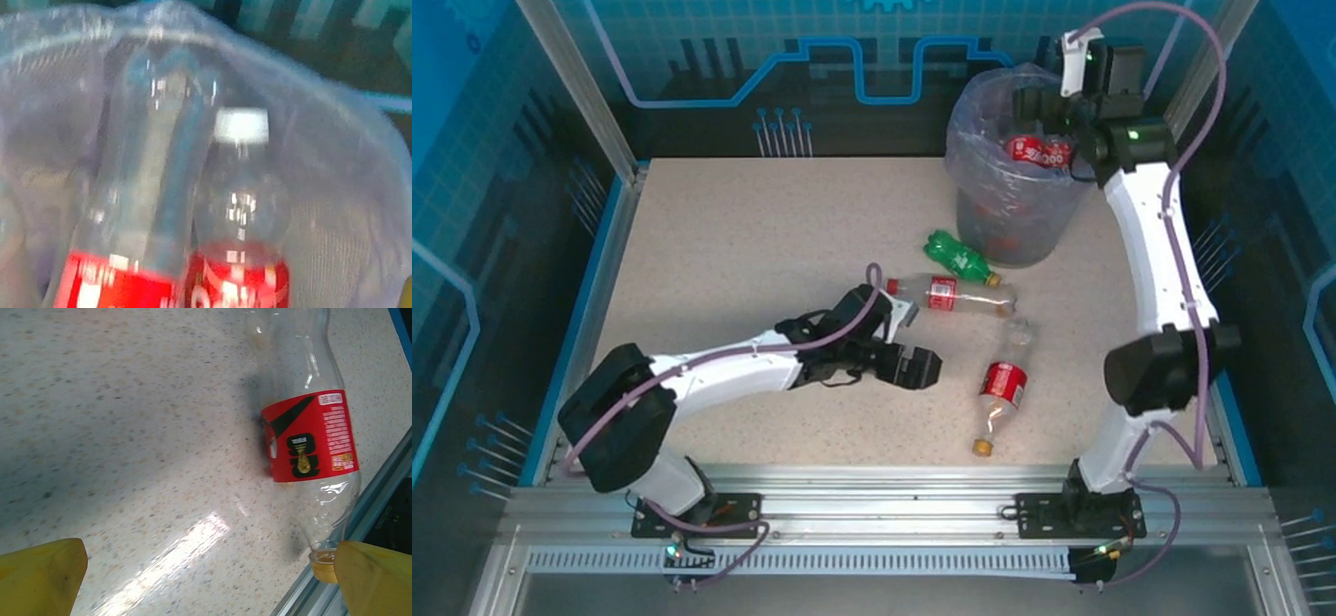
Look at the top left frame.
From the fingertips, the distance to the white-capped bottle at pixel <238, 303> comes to 19.0 cm.
